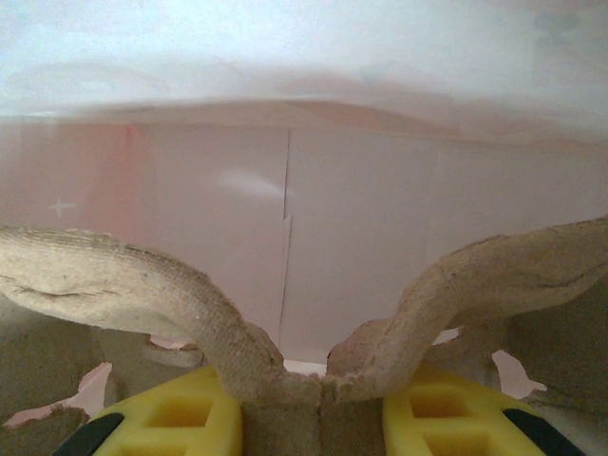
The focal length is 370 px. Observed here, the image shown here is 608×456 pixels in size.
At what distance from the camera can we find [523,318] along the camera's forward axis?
0.090 metres

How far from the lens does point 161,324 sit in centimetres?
7.4

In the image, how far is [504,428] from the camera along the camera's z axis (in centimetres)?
5.7

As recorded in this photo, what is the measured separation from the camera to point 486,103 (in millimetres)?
151

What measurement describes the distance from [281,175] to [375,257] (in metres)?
0.056

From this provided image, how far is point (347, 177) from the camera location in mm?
164

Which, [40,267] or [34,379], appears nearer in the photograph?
[40,267]

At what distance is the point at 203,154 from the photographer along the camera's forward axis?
0.173 meters

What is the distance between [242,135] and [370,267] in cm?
8.3

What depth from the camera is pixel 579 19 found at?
141 millimetres

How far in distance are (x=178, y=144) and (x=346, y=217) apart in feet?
0.281

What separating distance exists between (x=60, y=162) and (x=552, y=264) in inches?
8.25

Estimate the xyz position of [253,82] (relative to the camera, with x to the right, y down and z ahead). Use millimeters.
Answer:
(-24, -65, 164)

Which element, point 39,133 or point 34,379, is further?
point 39,133

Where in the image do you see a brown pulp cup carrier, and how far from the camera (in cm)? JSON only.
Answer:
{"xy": [142, 285], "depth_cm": 6.3}

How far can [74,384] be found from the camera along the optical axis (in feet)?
0.313

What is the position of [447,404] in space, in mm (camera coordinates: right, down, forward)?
(26, 33, 69)
